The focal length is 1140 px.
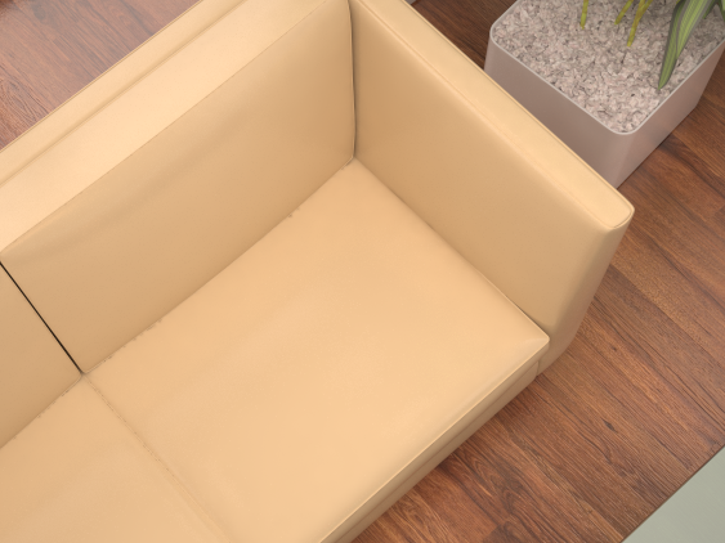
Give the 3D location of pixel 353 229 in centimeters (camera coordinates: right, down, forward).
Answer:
(-2, -9, 243)

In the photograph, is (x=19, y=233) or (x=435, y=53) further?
(x=435, y=53)

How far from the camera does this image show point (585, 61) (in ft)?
9.04

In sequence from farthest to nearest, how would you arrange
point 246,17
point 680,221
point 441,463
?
1. point 680,221
2. point 441,463
3. point 246,17

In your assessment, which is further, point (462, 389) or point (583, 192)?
point (462, 389)

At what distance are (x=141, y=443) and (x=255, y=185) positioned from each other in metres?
0.56

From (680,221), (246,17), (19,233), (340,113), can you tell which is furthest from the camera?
(680,221)

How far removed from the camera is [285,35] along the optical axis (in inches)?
83.5

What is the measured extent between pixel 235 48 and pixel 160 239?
0.38m

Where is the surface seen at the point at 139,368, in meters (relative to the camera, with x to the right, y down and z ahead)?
(-0.46, 0.20, 2.31)

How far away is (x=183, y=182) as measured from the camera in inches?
83.0

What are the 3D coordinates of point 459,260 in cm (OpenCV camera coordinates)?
(20, -2, 241)

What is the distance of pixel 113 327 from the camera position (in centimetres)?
225

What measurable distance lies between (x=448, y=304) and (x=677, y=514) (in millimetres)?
626

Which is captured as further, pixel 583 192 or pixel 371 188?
pixel 371 188

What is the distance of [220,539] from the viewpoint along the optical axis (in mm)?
2157

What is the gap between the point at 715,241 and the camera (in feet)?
9.43

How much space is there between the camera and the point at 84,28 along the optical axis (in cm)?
315

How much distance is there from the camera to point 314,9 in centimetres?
214

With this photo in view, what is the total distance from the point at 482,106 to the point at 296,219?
531 mm

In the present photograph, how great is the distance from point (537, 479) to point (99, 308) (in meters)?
1.09

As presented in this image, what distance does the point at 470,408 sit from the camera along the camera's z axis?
2.27 meters

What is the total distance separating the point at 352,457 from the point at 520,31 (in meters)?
1.16
